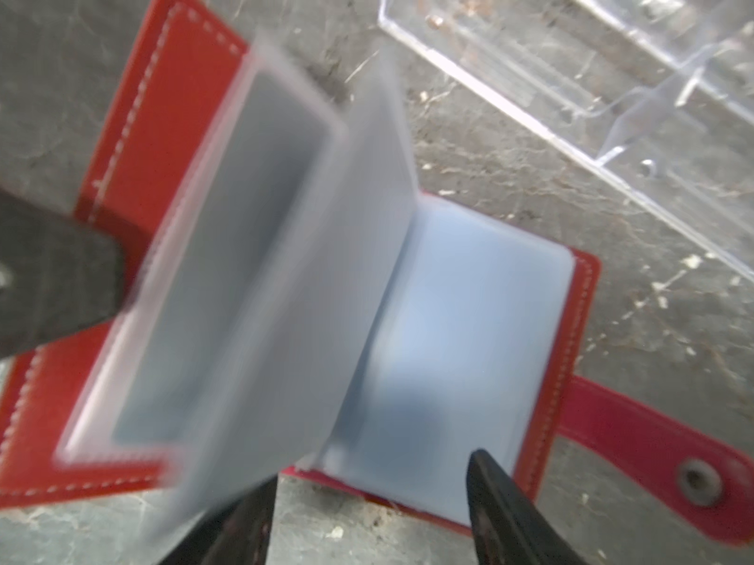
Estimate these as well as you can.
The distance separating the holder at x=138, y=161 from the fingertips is 3.6 inches.
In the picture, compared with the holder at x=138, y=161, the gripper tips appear lower.
